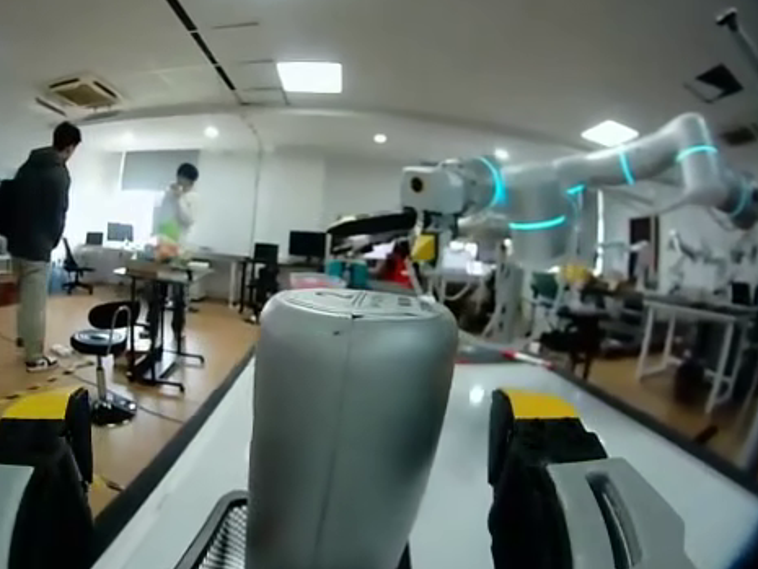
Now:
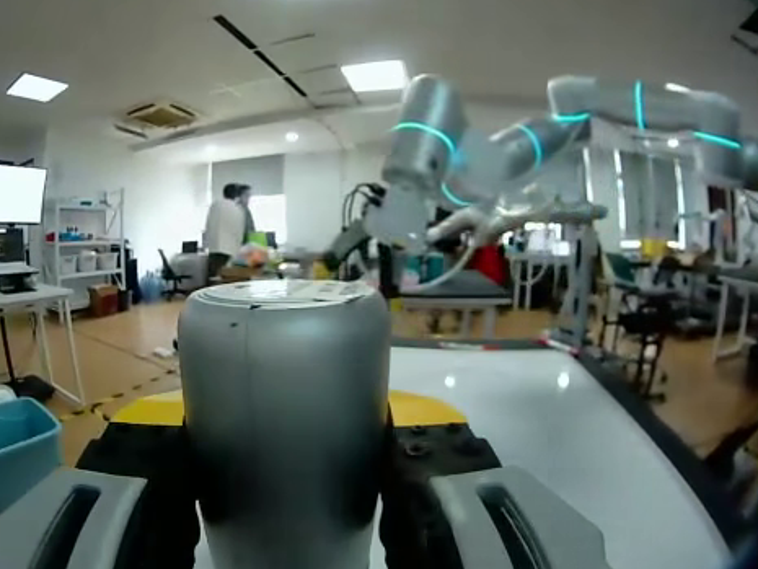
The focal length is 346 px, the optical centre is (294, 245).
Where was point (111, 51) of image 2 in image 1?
[48, 12]
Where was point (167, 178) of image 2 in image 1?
[79, 163]
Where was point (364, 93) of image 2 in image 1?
[293, 94]
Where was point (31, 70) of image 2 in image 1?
out of view
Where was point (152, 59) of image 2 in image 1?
[87, 27]
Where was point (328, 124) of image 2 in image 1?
[251, 123]
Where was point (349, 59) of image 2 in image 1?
[287, 56]
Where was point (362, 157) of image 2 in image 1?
[280, 160]
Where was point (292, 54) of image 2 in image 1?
[230, 42]
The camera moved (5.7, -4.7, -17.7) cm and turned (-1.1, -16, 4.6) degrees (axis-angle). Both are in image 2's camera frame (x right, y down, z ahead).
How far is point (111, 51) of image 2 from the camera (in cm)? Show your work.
Match in image 1: (48, 12)
Lens distortion: too large to triangulate
Depth by eye ≈ 230.3 cm
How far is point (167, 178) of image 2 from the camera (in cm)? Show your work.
Match in image 1: (79, 163)
Lens distortion: too large to triangulate
Depth by eye ≈ 550.9 cm
